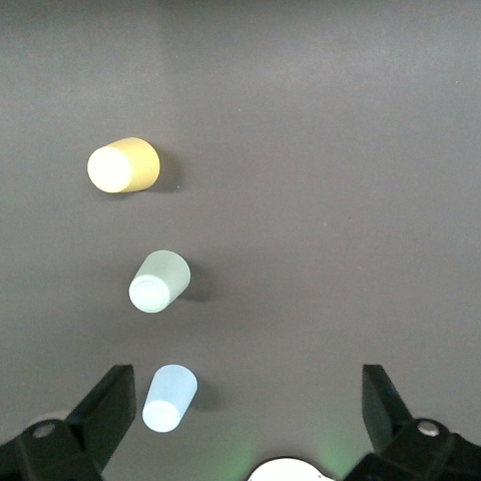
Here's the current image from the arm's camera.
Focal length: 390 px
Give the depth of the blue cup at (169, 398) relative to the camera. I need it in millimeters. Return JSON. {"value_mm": 579}
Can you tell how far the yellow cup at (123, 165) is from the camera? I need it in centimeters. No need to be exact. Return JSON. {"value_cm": 47}
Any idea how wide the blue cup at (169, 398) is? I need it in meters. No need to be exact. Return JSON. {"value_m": 0.07}
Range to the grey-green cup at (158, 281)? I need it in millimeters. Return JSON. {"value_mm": 497}
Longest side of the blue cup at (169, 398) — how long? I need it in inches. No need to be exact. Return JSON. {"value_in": 4}
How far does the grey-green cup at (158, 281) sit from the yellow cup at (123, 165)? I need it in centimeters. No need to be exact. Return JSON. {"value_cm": 15}
